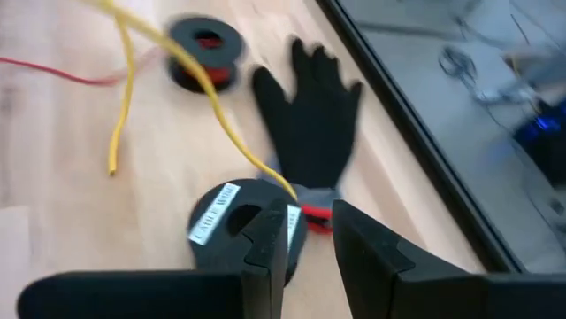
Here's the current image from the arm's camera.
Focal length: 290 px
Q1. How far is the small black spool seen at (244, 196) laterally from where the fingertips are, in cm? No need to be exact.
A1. left by 4

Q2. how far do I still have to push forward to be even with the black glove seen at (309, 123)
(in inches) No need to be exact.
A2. 6

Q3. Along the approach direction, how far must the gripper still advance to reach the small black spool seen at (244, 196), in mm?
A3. 61

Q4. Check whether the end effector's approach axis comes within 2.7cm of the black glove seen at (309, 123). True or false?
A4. True

